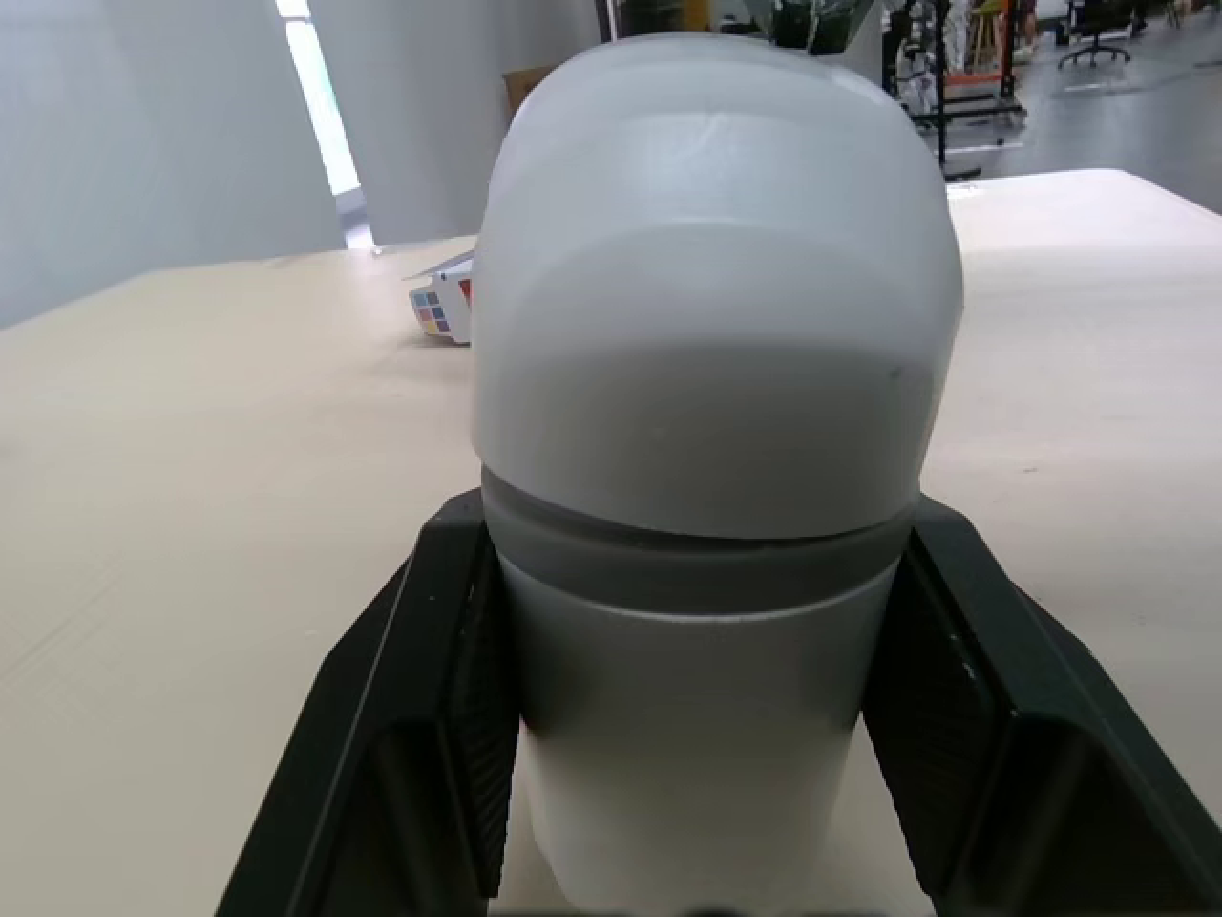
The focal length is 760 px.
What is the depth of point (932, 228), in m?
0.06
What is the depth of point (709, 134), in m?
0.06
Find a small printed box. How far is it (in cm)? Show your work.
Pixel: (440, 304)
Opposite edges: (438, 336), (440, 264)
Apparent size = √((440 - 438)² + (336 - 264)²) = 72 px
Physical size ≈ 3.6 cm
Depth = focal length × physical size / apparent size = 760 × 3.6 / 72 = 38.0 cm
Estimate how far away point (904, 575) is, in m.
0.07
